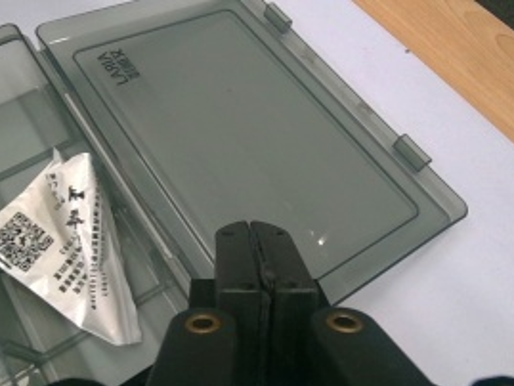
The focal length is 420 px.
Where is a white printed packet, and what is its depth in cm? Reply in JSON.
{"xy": [48, 239], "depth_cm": 18.6}
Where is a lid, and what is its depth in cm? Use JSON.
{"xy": [239, 138], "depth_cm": 22.8}
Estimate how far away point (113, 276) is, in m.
0.177
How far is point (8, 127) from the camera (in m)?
0.228
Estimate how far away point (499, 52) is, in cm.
28.3
